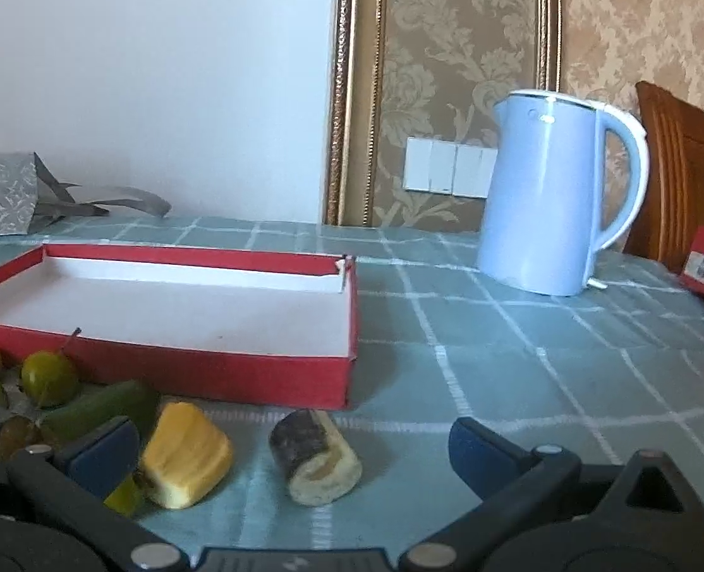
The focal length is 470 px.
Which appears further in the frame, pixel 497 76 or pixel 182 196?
pixel 182 196

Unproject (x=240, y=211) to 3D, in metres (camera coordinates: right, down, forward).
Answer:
(-0.206, -0.141, 0.859)

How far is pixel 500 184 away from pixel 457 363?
28.9cm

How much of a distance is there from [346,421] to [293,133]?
0.673m

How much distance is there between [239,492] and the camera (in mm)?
197

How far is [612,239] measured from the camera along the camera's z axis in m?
0.498

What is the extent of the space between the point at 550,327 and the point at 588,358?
0.064 meters

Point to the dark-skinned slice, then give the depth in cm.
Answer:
(315, 465), 18.7 cm

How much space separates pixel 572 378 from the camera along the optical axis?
333mm

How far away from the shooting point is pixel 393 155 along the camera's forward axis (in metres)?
0.767

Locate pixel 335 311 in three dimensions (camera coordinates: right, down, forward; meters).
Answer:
(-0.013, 0.021, 0.392)

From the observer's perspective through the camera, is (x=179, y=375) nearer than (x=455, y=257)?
Yes

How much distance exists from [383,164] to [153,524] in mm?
688

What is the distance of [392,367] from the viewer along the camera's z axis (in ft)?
1.076

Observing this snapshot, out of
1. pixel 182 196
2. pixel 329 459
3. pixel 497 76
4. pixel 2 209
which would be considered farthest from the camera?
pixel 182 196

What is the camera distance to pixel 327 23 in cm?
76.6

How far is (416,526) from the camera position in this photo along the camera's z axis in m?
0.190

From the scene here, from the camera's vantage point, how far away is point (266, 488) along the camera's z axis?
0.666ft
